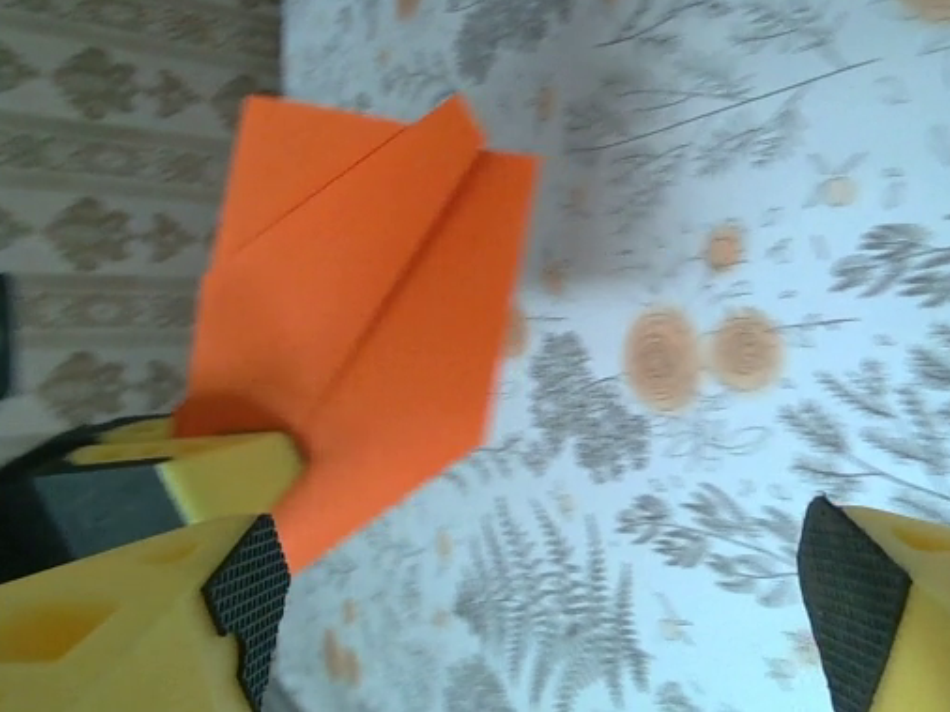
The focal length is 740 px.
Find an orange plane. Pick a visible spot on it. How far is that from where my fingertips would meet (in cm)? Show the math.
Where the fingertips would meet: at (546, 543), depth ~ 9.3 cm
Orange plane: at (357, 284), depth ~ 23.3 cm
Ahead = object depth - fingertip depth = 23.3 - 9.3 = 14.0 cm
Right of the fingertips ~ -5.8 cm
Down from the fingertips ~ -2.9 cm
Total distance = sqrt(ahead**2 + right**2 + down**2) = sqrt(14.0**2 + (-5.8)**2 + (-2.9)**2) = 15.4 cm
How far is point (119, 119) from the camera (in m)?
0.68
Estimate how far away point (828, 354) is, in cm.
23.4
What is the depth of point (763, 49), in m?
0.26
